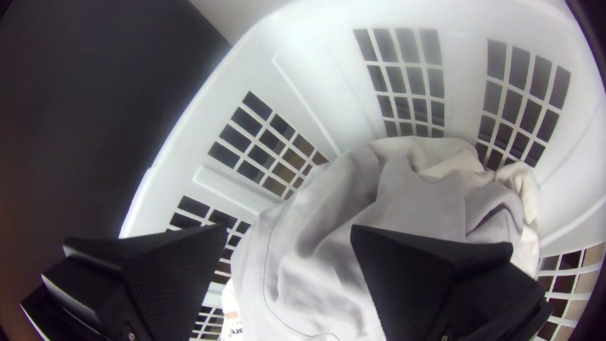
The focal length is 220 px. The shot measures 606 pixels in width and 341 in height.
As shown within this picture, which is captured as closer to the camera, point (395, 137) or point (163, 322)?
point (163, 322)

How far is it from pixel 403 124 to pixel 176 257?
10.34 inches

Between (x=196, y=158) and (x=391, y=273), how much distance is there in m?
0.197

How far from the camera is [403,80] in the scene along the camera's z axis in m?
0.179

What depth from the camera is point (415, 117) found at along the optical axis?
21.3 cm

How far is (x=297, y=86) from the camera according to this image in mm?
254

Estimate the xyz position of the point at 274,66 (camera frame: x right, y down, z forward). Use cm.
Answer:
(-1.6, -12.7, 23.4)

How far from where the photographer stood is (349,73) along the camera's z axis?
0.219 meters

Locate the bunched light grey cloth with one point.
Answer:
(335, 252)

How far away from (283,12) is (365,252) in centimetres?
24.3

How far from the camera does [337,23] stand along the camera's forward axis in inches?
6.72

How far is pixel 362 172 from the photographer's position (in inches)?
7.02

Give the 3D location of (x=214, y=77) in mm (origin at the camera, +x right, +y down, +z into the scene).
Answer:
(-74, -99, 198)

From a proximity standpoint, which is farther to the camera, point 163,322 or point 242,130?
point 242,130

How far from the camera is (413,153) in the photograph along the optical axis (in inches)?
7.15

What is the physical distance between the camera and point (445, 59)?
0.126m

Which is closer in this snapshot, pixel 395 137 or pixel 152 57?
pixel 395 137
